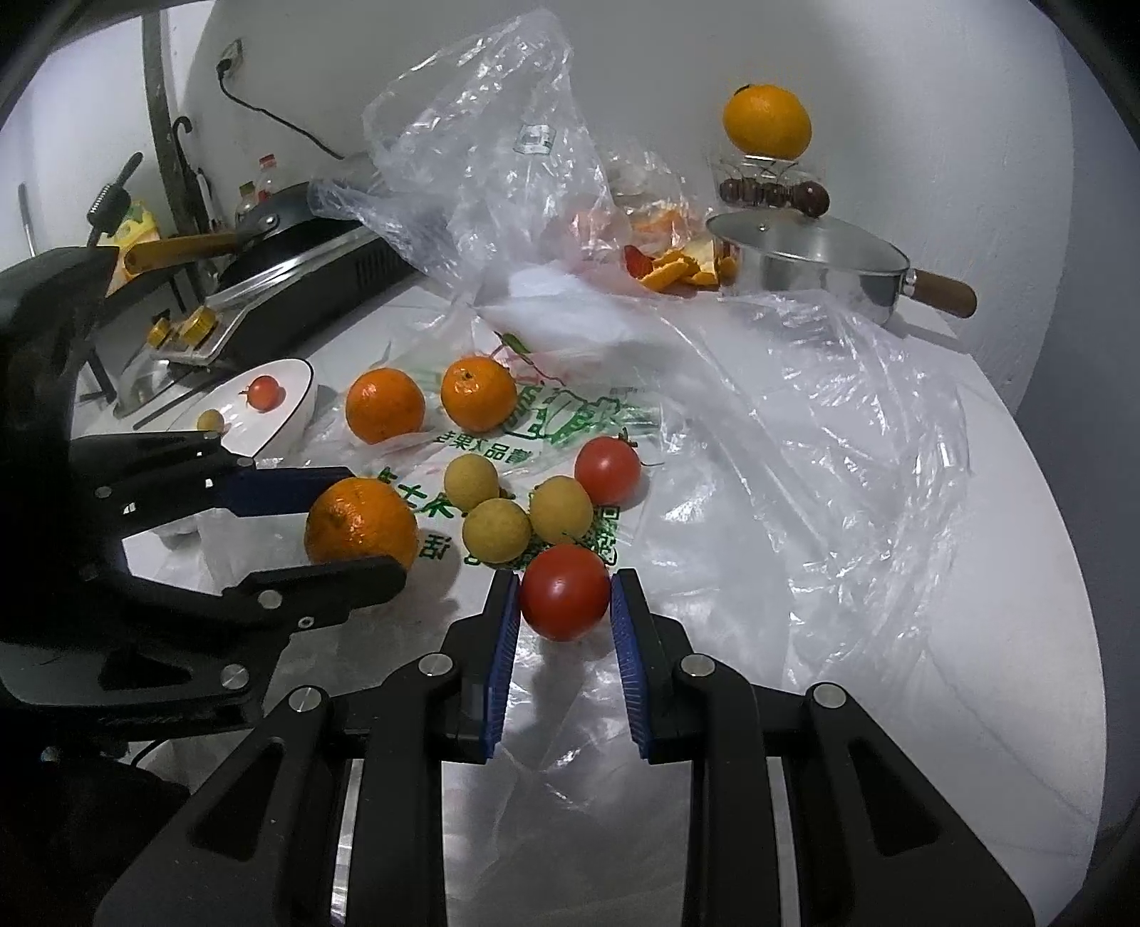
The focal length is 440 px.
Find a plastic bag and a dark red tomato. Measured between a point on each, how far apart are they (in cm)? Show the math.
Plastic bag: at (489, 175), depth ~ 30.4 cm
Dark red tomato: at (563, 600), depth ~ 11.2 cm
Difference in the image plane ~ 28.2 cm
Depth difference = 30.4 - 11.2 = 19.2 cm
Straight-line distance = sqrt(difference in the image plane**2 + depth difference**2) = sqrt(28.2**2 + 19.2**2) = 34.1 cm
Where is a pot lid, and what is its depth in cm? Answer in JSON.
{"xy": [781, 233], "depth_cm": 25.4}
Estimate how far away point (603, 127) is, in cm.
46.1
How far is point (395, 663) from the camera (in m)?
0.142
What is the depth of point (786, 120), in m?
0.290
